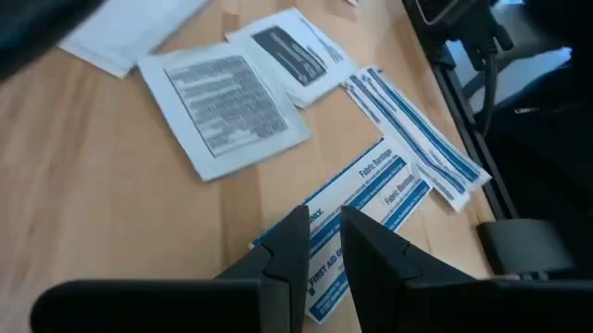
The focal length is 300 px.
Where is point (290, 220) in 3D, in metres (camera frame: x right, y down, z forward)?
(-0.002, 0.016, 0.091)

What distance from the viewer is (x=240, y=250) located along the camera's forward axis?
3.59 inches

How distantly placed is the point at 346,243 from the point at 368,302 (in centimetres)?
2.1

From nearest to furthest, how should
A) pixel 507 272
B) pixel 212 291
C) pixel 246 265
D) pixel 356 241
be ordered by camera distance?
pixel 212 291
pixel 246 265
pixel 356 241
pixel 507 272

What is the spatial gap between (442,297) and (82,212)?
8.7 cm

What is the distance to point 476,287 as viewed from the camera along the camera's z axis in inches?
1.48

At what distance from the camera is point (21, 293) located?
0.218 ft

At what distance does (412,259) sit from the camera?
0.07 metres

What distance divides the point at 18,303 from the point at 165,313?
0.182ft

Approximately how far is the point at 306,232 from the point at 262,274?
0.03 meters

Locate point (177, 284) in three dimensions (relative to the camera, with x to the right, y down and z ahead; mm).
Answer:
(-14, 14, 35)

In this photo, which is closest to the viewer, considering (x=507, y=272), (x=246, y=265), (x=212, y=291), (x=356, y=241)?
(x=212, y=291)

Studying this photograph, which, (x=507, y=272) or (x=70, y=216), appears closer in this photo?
(x=70, y=216)

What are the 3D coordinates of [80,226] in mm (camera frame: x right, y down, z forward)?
(-57, 15, 78)

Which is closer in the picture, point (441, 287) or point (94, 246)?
point (441, 287)

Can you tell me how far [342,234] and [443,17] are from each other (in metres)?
0.17

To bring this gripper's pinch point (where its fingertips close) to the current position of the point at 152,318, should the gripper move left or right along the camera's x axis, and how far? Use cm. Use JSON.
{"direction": "left", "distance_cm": 2.8}

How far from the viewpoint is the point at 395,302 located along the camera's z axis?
0.06 metres

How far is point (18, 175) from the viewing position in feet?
0.25

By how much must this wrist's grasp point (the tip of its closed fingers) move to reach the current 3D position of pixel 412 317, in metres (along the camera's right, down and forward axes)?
(0.011, 0.008, -0.055)

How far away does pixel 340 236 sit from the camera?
106 millimetres

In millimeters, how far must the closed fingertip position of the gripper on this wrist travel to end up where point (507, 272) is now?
82

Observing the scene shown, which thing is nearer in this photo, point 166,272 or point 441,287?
point 441,287

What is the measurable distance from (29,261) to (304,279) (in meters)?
0.07

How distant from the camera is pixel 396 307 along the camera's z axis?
0.06 m

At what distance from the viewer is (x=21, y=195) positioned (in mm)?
75
